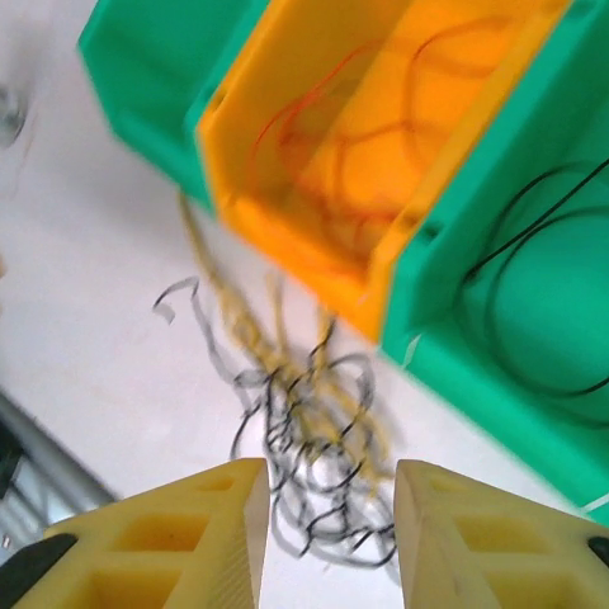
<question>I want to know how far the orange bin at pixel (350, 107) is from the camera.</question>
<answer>roughly 28.3 cm</answer>
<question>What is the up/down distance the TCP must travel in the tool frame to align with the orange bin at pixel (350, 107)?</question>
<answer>up: 4.5 cm</answer>
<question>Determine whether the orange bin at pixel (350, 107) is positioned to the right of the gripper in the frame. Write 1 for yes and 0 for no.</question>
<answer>1</answer>
